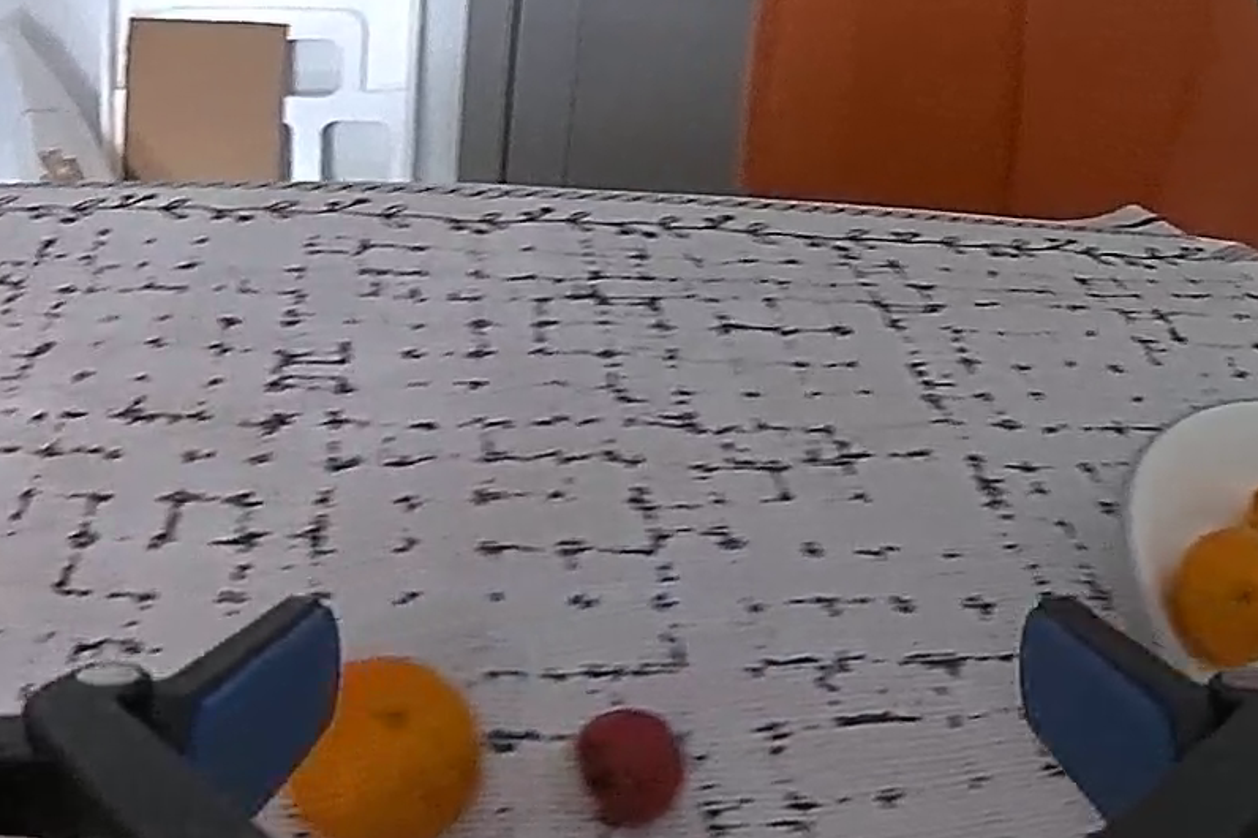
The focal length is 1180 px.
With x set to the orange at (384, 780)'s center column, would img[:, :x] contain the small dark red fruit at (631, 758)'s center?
No.
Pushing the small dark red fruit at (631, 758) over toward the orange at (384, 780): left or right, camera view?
Left.
